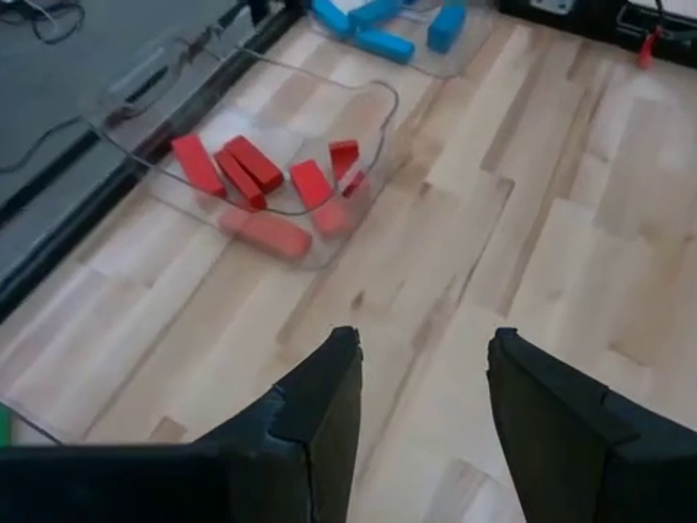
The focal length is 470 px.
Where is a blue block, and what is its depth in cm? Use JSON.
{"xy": [384, 44], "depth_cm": 59.1}
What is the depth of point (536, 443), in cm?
7.8
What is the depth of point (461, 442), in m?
0.372
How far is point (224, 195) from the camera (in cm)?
48.2
